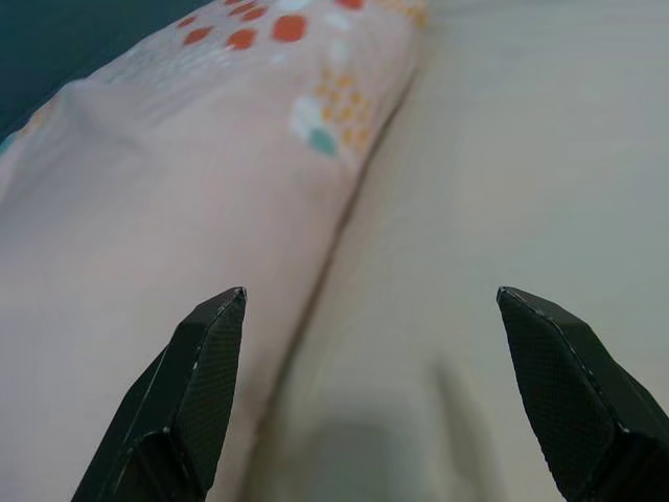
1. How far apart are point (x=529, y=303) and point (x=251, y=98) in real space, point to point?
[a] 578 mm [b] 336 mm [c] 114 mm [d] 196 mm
d
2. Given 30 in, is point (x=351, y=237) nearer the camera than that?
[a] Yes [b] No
a
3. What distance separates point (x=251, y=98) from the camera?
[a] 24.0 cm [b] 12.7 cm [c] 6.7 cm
a
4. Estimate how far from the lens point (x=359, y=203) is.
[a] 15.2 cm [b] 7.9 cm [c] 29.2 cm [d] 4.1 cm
c
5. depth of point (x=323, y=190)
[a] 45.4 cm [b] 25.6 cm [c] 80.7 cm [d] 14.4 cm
b
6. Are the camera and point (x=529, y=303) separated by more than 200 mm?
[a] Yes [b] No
b
